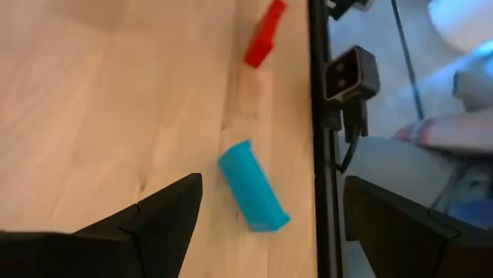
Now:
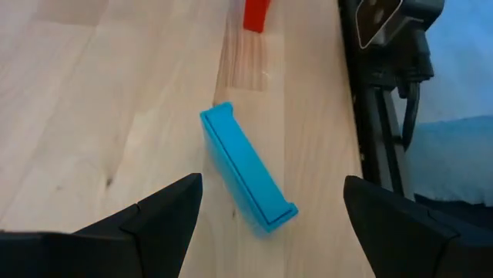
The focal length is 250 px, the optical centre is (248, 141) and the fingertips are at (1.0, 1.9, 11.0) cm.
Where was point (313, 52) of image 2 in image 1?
[291, 91]
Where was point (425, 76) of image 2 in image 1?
[363, 134]
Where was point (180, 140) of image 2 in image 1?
[198, 155]
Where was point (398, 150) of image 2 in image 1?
[337, 174]
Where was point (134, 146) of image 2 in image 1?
[161, 157]
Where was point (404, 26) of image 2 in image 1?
[356, 95]
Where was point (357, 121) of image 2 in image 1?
[315, 149]
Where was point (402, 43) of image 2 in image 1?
[352, 106]
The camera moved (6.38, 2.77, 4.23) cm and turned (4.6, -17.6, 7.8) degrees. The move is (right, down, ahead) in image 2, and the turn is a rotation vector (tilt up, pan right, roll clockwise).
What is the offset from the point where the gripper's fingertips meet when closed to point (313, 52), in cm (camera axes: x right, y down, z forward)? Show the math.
In image 1: (291, 91)
Lens distortion: small
Without the rotation = (291, 91) rotated by (-4.6, 17.6, -7.8) degrees = (369, 96)
Disparity in x = 369 − 313 = 56 px
Pixels from centre = 369 − 248 = 121 px
Depth = (focal length × move right − pixels from centre × move ahead) / disparity = (250 × 6.38 − 121 × 4.23) / 56 = (1595 − 511.83) / 56 = 1083.17 / 56 = 19.3 cm
Right of the camera = (x − centre x) × depth / focal length = (313 − 248) × 19.3 / 250 = 5.0 cm
Down from the camera = (y − centre y) × depth / focal length = (52 − 141) × 19.3 / 250 = -6.9 cm
From the fingertips = (right, down, depth) − fingertips = (5.0, -6.9, 19.3) − (1.0, 1.9, 11.0) = (4.0, -8.8, 8.3) cm
Between the fingers? no
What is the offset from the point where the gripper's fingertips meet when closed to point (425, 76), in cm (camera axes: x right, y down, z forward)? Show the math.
In image 1: (363, 134)
Lens distortion: small
Without the rotation = (363, 134) rotated by (-4.6, 17.6, -7.8) degrees = (474, 130)
Disparity in y = 130 − 76 = 54 px
Pixels from centre = 130 − 141 = -11 px
Depth = (focal length × move down − pixels from centre × move ahead) / disparity = (250 × 2.77 − (-11) × 4.23) / 54 = (692.5 − (-46.53)) / 54 = 739.03 / 54 = 13.7 cm
Right of the camera = (x − centre x) × depth / focal length = (425 − 248) × 13.7 / 250 = 9.7 cm
Down from the camera = (y − centre y) × depth / focal length = (76 − 141) × 13.7 / 250 = -3.6 cm
From the fingertips = (right, down, depth) − fingertips = (9.7, -3.6, 13.7) − (1.0, 1.9, 11.0) = (8.7, -5.5, 2.7) cm
Between the fingers? no
